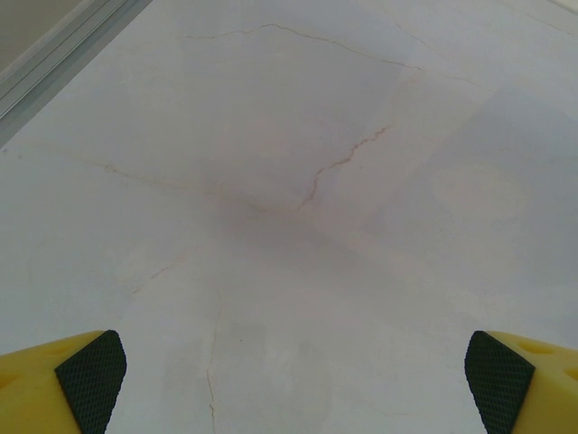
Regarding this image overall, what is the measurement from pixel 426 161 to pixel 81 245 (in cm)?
23.1

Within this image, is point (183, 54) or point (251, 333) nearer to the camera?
point (251, 333)

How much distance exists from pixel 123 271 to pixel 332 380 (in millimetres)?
133

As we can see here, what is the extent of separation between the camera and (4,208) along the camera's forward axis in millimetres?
206

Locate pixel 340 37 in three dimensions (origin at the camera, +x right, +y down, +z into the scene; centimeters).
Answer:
(4.1, -14.4, 28.4)

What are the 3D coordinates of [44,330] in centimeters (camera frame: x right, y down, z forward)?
(-13.0, 6.1, 18.7)

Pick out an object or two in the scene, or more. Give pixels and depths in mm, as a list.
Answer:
- aluminium rail (54, 59): 257 mm

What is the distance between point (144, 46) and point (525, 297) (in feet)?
1.03

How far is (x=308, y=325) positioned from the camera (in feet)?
0.67

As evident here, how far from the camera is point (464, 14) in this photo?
0.31 meters

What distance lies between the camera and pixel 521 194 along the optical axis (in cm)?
25.4

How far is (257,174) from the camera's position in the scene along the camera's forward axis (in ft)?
0.77

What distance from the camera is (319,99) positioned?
26.0 centimetres

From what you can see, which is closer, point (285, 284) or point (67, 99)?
point (285, 284)

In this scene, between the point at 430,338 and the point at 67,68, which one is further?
the point at 67,68

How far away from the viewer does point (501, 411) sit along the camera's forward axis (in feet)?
0.26

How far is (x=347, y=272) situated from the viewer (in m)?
0.22

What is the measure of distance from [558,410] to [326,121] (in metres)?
0.22
